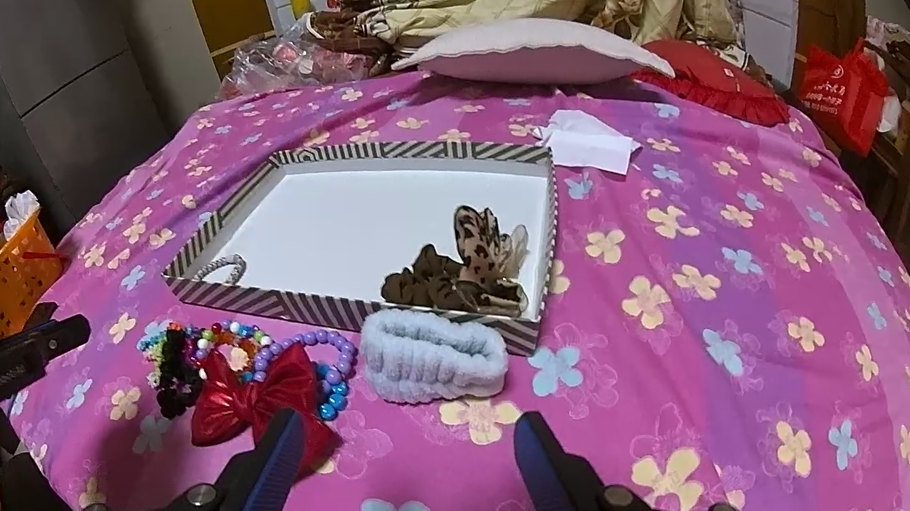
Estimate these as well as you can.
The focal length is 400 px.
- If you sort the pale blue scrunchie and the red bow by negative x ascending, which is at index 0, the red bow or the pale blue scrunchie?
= the pale blue scrunchie
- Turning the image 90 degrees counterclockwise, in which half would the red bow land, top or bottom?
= bottom
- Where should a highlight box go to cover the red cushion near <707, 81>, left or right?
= right
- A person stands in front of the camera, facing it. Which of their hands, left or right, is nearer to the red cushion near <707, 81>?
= left
